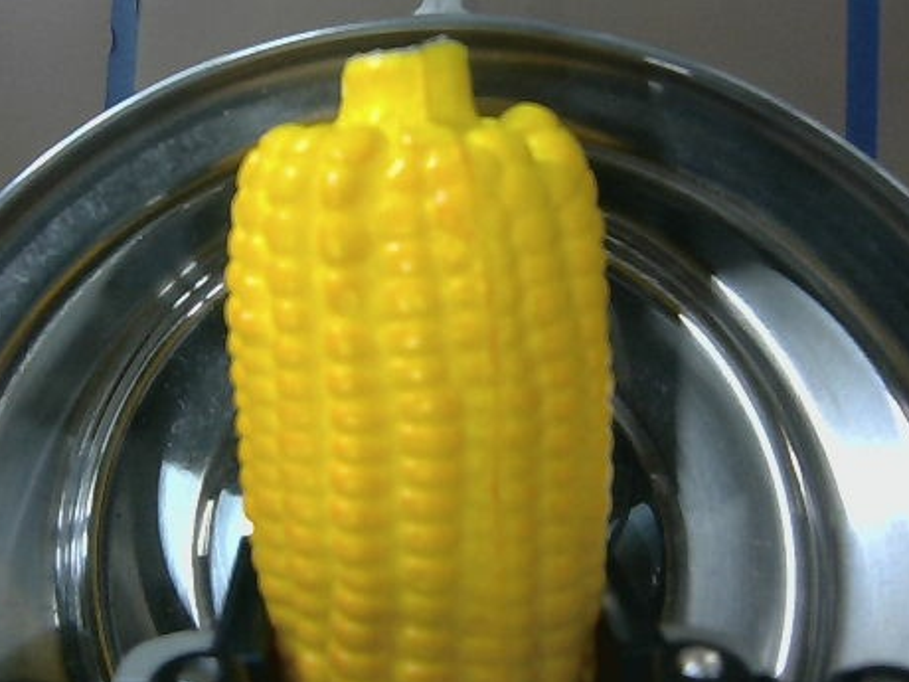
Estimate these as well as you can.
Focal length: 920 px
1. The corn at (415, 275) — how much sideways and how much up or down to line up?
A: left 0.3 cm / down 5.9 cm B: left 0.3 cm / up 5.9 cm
B: left 0.3 cm / up 5.9 cm
